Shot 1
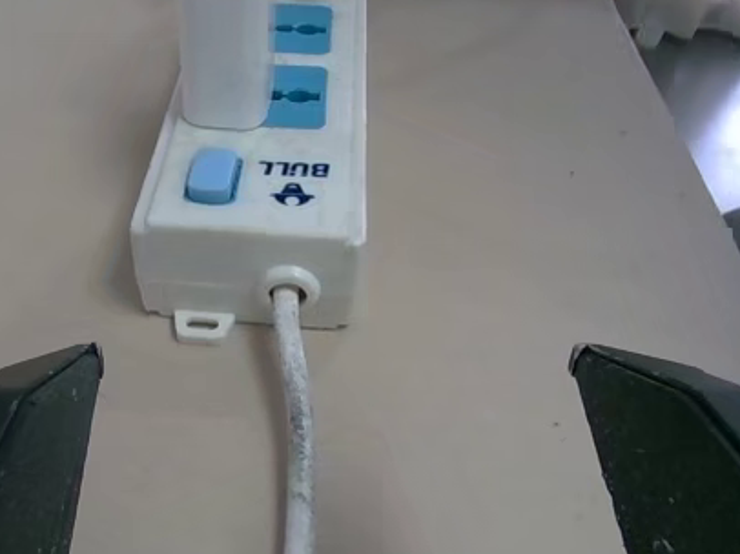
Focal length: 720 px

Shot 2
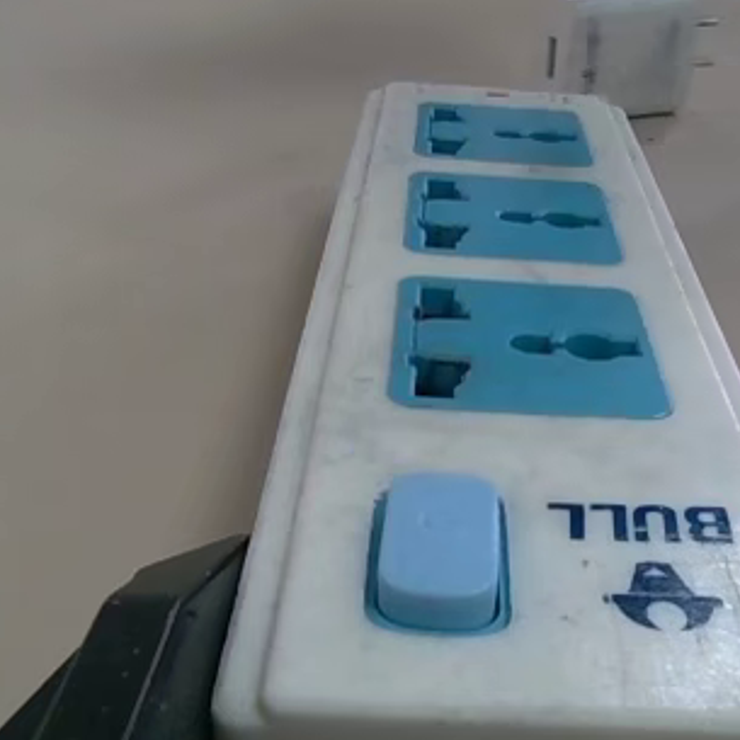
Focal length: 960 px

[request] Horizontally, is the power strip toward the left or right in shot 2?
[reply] right
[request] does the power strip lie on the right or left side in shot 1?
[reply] left
